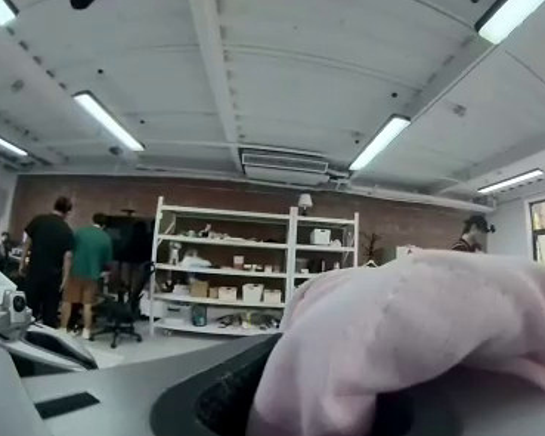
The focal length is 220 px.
- true distance the spot at pixel (160, 158) to the spot at pixel (225, 197): 1.5m
- pink cloth pixel: (452, 331)
